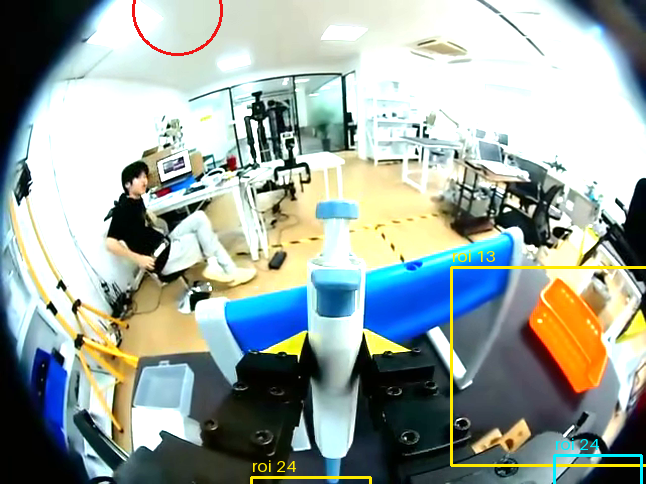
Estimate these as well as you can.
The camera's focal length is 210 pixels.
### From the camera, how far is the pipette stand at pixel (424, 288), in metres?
0.15

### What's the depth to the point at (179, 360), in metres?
0.32

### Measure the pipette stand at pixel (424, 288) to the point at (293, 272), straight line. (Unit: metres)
1.60

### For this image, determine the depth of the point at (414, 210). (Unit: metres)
2.42

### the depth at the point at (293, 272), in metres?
1.69

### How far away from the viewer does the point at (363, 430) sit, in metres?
0.24

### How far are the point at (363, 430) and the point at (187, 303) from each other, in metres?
1.72

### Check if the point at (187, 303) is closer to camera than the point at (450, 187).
Yes.

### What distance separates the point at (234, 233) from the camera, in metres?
2.26

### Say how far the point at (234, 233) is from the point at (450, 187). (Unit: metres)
2.84

